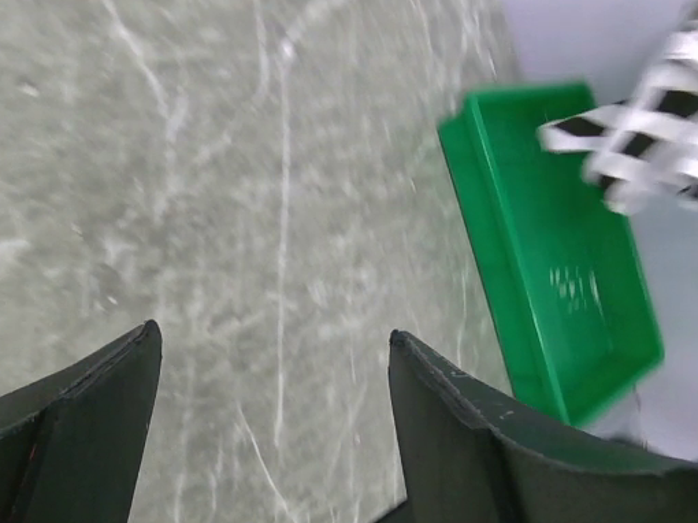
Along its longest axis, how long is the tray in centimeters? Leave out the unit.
36.8
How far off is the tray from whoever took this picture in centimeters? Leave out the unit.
65.4
